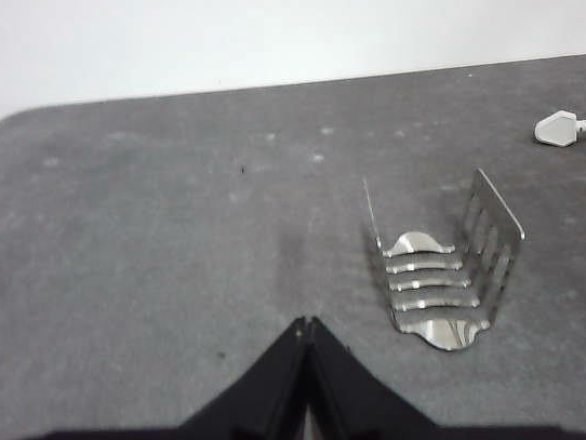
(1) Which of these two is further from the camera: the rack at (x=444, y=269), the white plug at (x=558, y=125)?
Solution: The white plug is further away.
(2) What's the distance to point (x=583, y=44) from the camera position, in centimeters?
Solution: Roughly 72.4 cm.
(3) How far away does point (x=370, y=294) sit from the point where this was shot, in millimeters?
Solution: I'd say 317 mm.
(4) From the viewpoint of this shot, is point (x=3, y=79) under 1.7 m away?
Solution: Yes
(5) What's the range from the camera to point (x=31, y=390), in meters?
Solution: Roughly 0.273 m.
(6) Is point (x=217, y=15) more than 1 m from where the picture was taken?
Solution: No
